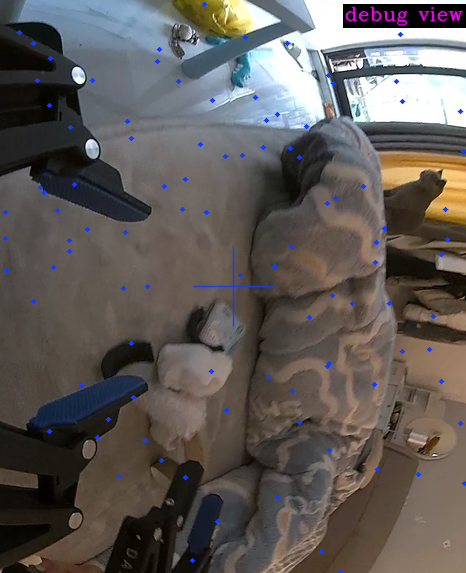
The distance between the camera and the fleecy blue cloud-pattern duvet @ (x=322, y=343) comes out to 0.337 m.
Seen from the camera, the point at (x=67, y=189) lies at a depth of 0.069 m.
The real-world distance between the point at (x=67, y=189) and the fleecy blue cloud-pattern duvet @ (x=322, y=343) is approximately 0.333 m.
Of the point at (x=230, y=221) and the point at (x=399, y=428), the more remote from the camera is the point at (x=399, y=428).
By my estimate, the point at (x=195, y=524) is 0.159 m from the camera.
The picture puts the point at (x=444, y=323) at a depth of 1.472 m.
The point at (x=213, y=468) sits 0.357 m from the camera.
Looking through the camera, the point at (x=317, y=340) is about 0.330 m away.
